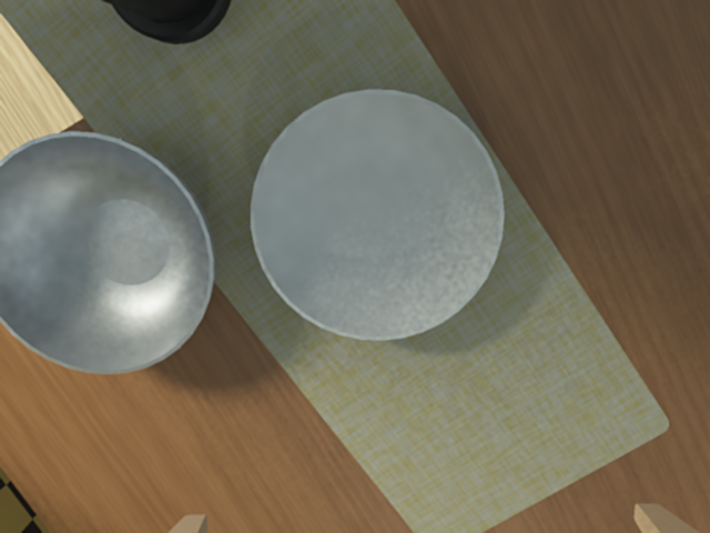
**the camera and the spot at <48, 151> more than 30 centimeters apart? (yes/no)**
Yes.

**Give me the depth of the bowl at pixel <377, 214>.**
Approx. 43.7 centimeters.

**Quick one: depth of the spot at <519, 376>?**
Approx. 47.0 centimeters.

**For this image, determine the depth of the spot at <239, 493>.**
Approx. 51.2 centimeters.

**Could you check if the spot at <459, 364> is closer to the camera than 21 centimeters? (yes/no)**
No.

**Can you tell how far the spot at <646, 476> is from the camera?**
Approx. 48.8 centimeters.

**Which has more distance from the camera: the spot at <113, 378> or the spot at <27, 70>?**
The spot at <27, 70>.

